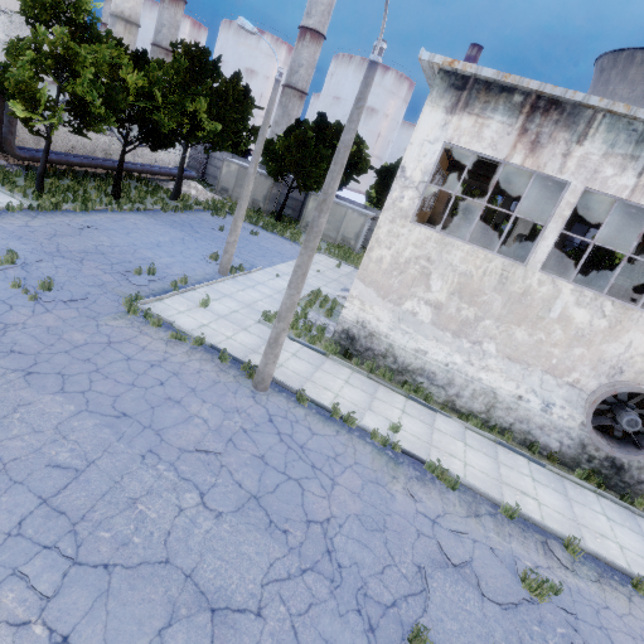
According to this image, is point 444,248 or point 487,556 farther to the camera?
point 444,248

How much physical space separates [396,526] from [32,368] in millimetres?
8669

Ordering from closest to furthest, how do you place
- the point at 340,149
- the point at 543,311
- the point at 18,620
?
1. the point at 18,620
2. the point at 340,149
3. the point at 543,311

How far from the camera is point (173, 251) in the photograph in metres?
18.9

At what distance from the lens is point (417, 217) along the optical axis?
22.3 metres

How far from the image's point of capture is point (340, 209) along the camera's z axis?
3306 centimetres

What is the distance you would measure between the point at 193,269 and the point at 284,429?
10.2m

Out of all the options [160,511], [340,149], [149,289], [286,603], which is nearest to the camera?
[286,603]

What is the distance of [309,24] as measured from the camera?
2908 inches

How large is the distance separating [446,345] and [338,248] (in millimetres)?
19303

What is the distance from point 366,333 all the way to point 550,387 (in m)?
5.98

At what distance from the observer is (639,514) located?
12.6 metres

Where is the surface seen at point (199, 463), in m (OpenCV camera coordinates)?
(-2.50, 2.84, 8.35)

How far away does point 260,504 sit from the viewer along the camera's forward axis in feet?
26.3

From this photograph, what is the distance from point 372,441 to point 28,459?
25.3 feet

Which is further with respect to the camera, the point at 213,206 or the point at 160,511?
the point at 213,206

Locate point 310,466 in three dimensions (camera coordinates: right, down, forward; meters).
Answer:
(-0.28, 3.25, 9.44)

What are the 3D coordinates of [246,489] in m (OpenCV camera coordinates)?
(-1.51, 3.29, 8.21)

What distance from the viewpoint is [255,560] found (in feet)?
23.0

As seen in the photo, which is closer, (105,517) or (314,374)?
(105,517)

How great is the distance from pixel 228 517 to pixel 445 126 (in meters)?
11.9

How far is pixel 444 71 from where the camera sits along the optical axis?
38.4 feet

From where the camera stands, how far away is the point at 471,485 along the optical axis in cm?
1081
